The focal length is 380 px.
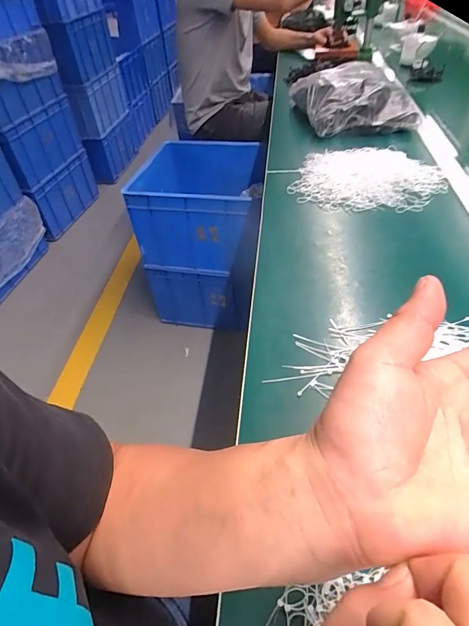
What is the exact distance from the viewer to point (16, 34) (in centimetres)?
164.6

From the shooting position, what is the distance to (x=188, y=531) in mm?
217

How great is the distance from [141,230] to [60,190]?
1130mm

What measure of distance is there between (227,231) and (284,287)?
0.693 meters

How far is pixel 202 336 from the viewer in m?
1.525

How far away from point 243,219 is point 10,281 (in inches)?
46.19

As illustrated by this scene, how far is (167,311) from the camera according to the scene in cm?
154.2

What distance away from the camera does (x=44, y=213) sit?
6.431ft

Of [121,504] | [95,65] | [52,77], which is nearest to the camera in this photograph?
[121,504]

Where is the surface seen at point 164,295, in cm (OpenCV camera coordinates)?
(-27.3, -6.8, 148.1)

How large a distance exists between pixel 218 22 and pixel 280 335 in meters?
1.425

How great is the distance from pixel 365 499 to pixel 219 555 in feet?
0.294

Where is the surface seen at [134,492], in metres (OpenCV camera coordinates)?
(-0.068, 0.122, 0.258)

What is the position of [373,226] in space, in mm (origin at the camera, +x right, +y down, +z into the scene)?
(237, -148, 650)

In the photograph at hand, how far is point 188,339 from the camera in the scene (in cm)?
153.9

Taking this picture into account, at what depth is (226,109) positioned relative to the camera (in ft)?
5.045

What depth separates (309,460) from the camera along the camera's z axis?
17.9 centimetres

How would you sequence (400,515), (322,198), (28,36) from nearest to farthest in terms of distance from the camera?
1. (400,515)
2. (322,198)
3. (28,36)

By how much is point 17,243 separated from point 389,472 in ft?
6.297

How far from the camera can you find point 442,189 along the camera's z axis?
70.5cm

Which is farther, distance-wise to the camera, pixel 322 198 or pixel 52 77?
pixel 52 77

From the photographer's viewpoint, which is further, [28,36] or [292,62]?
[28,36]

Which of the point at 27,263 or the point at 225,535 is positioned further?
the point at 27,263
